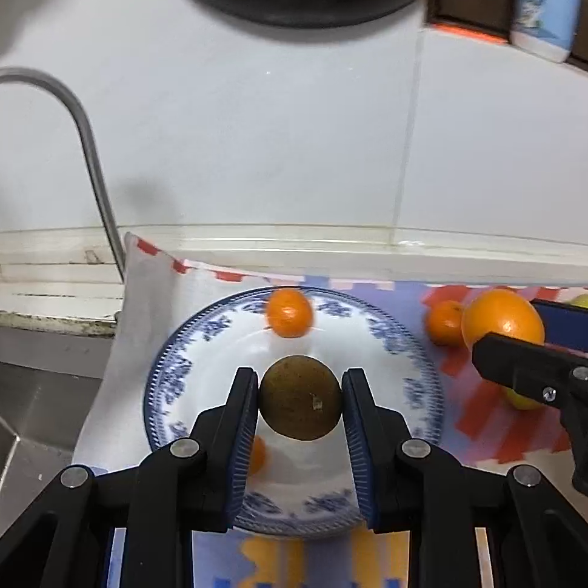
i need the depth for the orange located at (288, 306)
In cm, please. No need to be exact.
About 30 cm.

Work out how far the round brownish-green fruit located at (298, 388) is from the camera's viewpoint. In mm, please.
About 111 mm.

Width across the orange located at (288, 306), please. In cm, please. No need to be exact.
About 4 cm.

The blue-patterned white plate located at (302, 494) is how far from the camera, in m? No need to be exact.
About 0.21 m.

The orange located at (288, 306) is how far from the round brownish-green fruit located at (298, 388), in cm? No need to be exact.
About 19 cm.

